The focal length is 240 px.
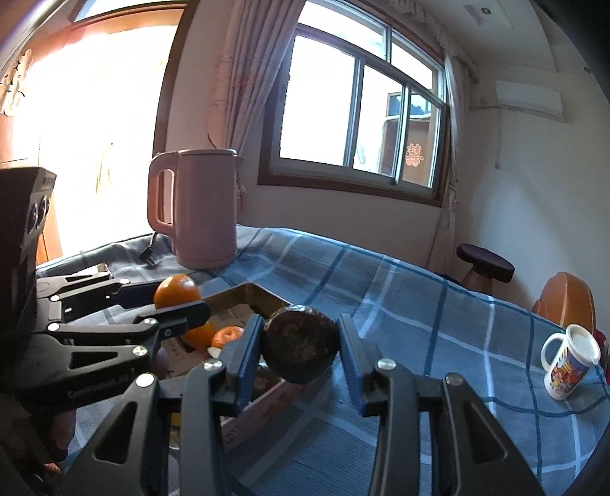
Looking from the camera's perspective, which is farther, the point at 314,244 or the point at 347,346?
the point at 314,244

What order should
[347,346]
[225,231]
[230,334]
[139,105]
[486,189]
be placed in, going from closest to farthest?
[347,346] < [230,334] < [225,231] < [139,105] < [486,189]

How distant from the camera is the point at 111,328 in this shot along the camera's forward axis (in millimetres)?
88

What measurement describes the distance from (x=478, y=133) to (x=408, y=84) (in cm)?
105.5

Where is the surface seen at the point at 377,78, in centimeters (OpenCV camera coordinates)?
(60.4, -137.6, 128.8)

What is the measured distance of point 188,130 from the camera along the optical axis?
0.889 metres

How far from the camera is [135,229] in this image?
1.010 m

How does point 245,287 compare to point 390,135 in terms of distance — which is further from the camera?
point 390,135

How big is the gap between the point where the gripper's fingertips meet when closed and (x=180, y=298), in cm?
8.3

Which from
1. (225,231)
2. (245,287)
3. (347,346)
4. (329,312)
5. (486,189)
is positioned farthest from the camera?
(486,189)

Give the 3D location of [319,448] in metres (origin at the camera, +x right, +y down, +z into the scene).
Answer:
(0.018, 0.158, 0.150)

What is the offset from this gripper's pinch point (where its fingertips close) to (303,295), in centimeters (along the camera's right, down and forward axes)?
(0.8, 2.1, 25.6)

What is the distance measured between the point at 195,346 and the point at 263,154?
42.98 inches

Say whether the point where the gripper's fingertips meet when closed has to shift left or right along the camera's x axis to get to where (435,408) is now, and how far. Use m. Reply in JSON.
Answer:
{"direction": "right", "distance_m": 0.048}

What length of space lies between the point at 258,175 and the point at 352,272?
0.922 meters

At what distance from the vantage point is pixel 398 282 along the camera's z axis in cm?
37.7

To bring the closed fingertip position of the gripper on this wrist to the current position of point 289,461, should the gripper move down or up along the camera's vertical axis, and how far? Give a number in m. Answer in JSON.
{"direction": "down", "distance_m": 0.124}

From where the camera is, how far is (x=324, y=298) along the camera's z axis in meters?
0.378

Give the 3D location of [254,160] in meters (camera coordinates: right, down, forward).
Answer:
(-0.219, -0.515, 1.101)

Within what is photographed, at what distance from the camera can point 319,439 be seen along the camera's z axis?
158mm

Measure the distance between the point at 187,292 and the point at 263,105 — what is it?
1.078 metres

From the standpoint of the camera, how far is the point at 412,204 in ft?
5.917

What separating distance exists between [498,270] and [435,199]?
0.949m

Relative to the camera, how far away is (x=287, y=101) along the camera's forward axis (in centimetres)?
111.0

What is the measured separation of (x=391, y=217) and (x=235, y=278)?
163.7 centimetres

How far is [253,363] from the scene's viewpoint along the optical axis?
9.2 cm

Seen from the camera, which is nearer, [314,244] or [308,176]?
[314,244]
